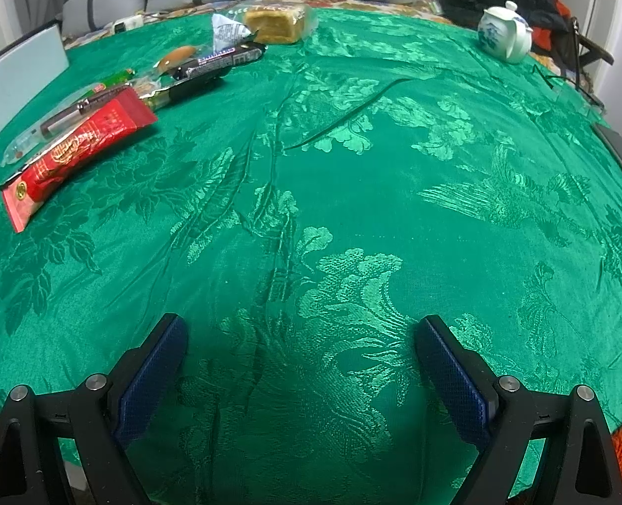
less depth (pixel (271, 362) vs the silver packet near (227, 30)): Pixel (271, 362).
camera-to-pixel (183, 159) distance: 0.177 meters.
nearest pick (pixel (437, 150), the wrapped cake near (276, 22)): Pixel (437, 150).
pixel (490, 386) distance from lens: 0.069 meters.
